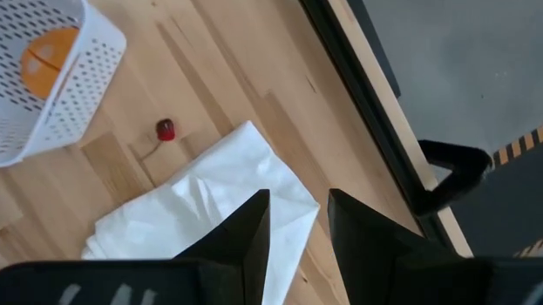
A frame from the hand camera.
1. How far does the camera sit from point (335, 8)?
27.8 centimetres.
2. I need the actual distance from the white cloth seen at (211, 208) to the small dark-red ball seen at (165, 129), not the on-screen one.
9.1 centimetres.
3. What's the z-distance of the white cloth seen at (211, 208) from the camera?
27.2 centimetres.
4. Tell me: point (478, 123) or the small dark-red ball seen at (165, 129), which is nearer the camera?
The small dark-red ball seen at (165, 129).
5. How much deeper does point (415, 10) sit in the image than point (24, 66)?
85.8 centimetres.
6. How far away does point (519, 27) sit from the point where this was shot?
115.1 centimetres.
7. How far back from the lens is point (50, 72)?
25.4 centimetres.
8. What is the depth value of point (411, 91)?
115.0 centimetres.
